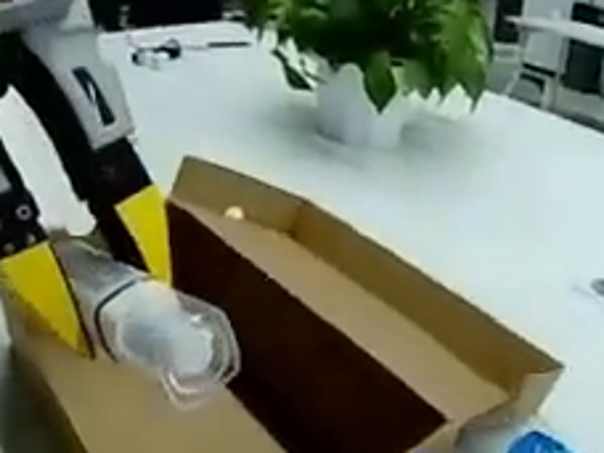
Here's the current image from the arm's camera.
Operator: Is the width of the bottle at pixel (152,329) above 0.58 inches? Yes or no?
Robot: yes
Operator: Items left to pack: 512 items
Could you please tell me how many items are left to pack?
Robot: There are 512 items left to pack.
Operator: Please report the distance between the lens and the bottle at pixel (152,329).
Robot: 6.6 inches
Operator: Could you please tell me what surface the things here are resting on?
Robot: A white tabletop.
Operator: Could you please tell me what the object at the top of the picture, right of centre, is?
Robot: It is a leafy green plant in a white pot.
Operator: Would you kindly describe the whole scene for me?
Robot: A black gripper with yellow tips is holding a clear plastic container over an open brown cardboard box. The box sits on a white table, with a leafy green plant in a white pot behind it. Part of a bright blue object is also visible in the bottom right corner.
